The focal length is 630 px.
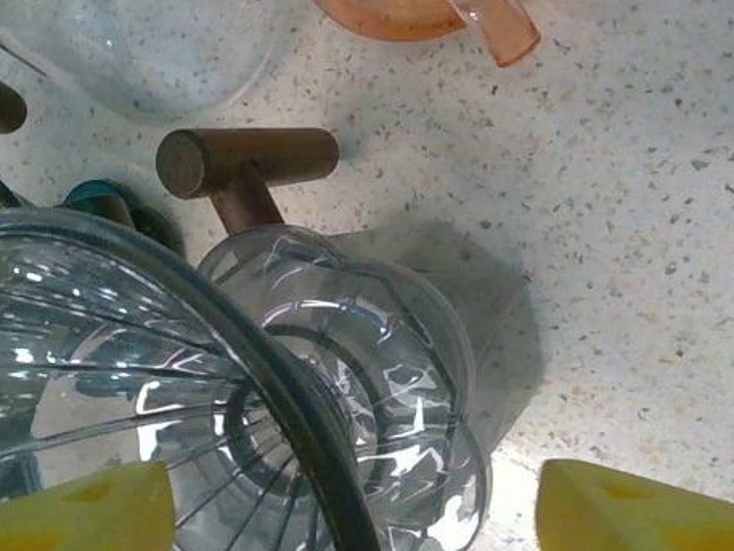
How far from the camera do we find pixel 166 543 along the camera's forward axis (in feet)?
0.300

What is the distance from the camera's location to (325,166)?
230 mm

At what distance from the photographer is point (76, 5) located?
304 mm

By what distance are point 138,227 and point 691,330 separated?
0.228m

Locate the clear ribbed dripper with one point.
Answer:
[69,349]

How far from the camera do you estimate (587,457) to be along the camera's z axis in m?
0.224

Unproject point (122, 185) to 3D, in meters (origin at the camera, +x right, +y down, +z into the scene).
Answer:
(-0.119, -0.044, 0.300)

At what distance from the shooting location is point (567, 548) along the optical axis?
0.276 feet

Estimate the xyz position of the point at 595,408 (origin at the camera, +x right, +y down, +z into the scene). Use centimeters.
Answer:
(7.9, 4.6, 22.1)

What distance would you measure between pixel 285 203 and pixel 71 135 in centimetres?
13.1

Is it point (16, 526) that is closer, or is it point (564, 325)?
point (16, 526)

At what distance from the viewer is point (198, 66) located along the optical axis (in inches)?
10.89

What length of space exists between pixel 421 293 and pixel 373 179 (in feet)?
0.361

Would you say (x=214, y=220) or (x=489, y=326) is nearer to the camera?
(x=489, y=326)

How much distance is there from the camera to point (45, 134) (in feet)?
1.045

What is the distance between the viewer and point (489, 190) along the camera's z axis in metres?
0.230

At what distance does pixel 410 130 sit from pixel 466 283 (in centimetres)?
6.2

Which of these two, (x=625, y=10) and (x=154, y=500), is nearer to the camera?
(x=154, y=500)
